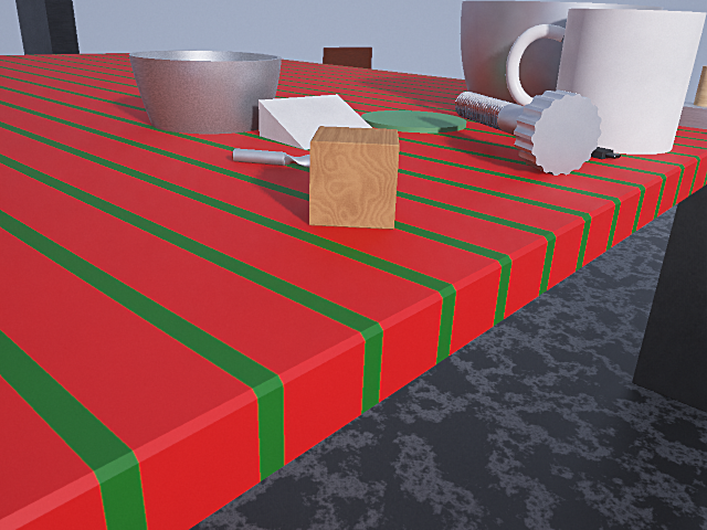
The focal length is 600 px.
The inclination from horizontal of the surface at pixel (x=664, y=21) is 90°.
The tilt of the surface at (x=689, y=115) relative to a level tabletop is 90°.
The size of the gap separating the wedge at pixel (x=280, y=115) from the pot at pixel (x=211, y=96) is 1.1cm.
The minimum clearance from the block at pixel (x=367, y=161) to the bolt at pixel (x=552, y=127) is 10.5cm.
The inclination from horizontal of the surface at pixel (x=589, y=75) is 89°.
